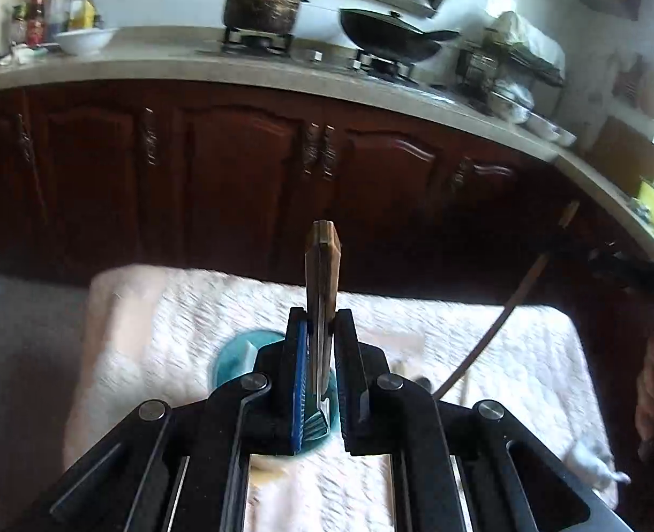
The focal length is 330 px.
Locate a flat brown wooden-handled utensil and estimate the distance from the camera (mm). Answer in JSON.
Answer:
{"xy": [323, 265], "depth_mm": 98}

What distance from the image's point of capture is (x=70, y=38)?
486mm

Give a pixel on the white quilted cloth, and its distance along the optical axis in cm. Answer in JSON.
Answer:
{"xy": [483, 363], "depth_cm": 50.1}

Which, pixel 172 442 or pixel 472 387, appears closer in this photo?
pixel 172 442

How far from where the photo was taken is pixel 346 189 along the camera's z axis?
87.0cm

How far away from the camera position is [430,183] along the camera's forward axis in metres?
0.900

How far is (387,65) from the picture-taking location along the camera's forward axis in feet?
2.899

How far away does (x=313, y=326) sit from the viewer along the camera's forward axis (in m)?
0.115

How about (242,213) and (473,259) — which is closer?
(242,213)

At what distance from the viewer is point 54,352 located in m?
0.773

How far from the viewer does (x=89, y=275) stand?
915mm

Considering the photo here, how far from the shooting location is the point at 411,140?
79.8 centimetres

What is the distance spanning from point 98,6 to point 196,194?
94.3 cm

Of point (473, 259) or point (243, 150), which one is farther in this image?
point (473, 259)

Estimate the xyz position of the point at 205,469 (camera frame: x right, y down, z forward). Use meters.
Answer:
(-0.023, 0.040, 0.052)

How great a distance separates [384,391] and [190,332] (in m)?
0.386

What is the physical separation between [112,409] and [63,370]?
0.734 metres

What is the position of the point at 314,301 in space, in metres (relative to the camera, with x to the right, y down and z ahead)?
(-0.004, 0.012, 0.109)

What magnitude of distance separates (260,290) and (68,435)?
13.29 inches
